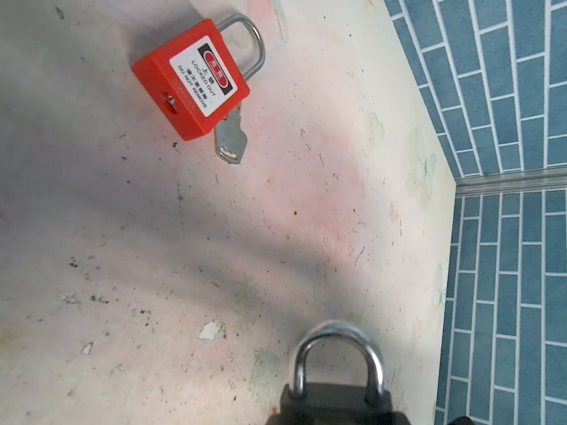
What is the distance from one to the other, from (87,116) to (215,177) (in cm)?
6.5

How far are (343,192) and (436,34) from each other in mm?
307

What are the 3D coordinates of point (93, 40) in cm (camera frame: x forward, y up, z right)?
(16.3, 7.0, -8.1)

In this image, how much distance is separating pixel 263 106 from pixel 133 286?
139mm

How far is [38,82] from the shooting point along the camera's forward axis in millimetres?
147

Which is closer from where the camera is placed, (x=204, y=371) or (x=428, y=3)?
(x=204, y=371)

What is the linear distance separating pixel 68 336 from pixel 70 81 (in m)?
0.100

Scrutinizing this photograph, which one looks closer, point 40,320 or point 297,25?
point 40,320

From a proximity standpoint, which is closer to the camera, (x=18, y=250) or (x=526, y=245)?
(x=18, y=250)

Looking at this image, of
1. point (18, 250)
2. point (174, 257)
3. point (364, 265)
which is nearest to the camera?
point (18, 250)

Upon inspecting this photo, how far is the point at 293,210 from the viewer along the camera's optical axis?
0.252m

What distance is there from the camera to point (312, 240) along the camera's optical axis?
267 mm

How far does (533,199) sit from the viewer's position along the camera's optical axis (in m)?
0.608

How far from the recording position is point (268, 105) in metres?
0.240

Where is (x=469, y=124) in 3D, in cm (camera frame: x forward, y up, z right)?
(56.1, 15.5, 35.6)

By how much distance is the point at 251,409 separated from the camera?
208mm

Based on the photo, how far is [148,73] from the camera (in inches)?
6.59

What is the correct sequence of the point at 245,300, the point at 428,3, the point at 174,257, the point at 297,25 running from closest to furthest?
the point at 174,257 < the point at 245,300 < the point at 297,25 < the point at 428,3

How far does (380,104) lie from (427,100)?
0.231 m

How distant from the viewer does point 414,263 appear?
0.452 m

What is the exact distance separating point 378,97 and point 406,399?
391 mm

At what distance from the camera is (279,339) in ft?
0.758

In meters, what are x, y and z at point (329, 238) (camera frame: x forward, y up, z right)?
(0.287, -0.024, 0.044)
